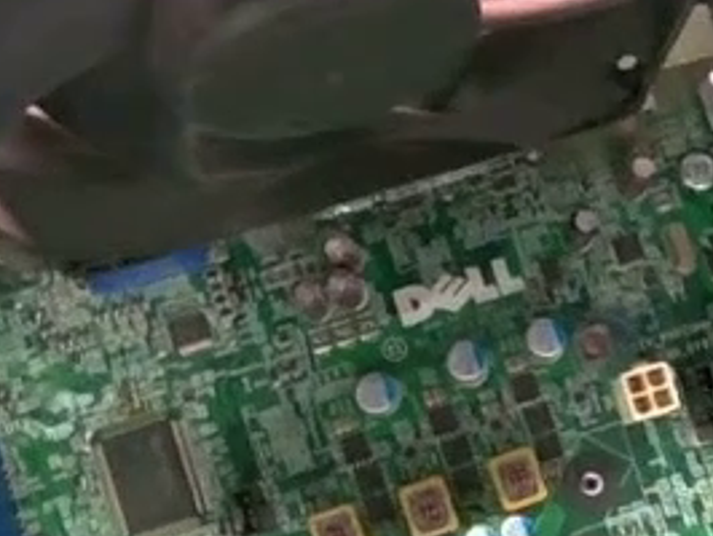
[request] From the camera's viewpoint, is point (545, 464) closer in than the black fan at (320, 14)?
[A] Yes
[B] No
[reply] [B]
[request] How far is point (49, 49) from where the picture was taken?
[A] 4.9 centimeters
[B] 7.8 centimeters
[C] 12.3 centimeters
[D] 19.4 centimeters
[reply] [C]
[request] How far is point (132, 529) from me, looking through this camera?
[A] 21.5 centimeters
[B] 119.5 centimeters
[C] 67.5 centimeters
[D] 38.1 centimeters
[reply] [A]
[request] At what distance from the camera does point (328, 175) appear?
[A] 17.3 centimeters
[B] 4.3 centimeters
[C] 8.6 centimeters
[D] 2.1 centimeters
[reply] [A]
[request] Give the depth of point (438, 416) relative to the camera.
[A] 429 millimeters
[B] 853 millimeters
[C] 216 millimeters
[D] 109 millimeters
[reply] [C]
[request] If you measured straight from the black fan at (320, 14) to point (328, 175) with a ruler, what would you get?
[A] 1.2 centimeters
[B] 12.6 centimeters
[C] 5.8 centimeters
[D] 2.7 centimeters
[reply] [C]
